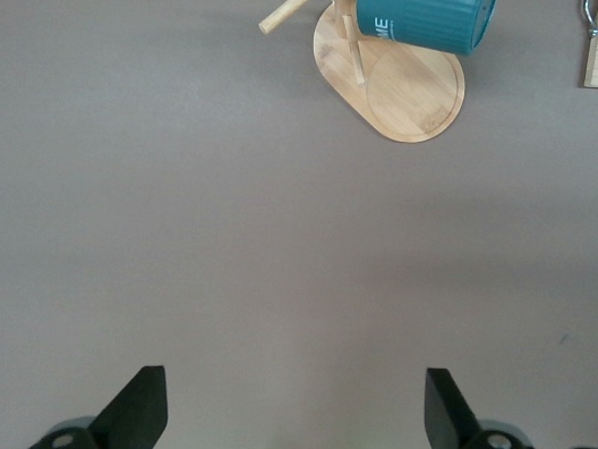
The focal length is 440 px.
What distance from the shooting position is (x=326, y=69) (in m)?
0.577

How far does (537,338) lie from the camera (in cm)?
63.2

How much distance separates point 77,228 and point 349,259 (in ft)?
1.313

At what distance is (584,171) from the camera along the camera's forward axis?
58.2 centimetres

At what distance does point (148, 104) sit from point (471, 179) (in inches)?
18.04

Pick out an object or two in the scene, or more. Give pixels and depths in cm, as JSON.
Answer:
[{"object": "cup", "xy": [433, 8], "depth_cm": 33.2}]

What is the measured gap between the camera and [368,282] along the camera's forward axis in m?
0.638

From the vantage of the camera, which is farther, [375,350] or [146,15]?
[375,350]

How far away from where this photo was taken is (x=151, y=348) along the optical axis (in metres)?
0.686

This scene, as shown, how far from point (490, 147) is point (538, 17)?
0.174 m

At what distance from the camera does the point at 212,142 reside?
61.9 cm

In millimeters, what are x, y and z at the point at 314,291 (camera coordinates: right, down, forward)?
(23, 99, 647)

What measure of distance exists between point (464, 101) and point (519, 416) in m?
0.486

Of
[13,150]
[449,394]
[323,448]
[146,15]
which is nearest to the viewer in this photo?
[449,394]

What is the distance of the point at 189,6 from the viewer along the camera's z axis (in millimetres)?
588

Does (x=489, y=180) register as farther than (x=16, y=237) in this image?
No

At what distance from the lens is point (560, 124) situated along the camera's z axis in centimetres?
57.4

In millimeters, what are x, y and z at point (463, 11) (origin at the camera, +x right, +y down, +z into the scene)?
(125, -161, 325)
